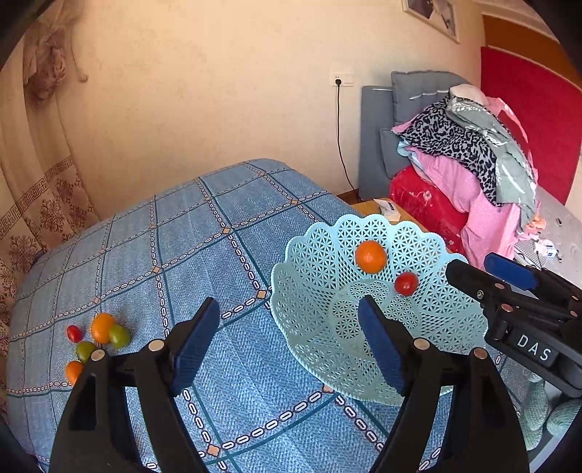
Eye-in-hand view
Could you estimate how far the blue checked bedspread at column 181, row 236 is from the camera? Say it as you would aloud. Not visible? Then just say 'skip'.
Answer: Thirty-five centimetres.
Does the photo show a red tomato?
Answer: Yes.
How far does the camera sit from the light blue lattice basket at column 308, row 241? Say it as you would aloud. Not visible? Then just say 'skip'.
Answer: Twenty-three centimetres.
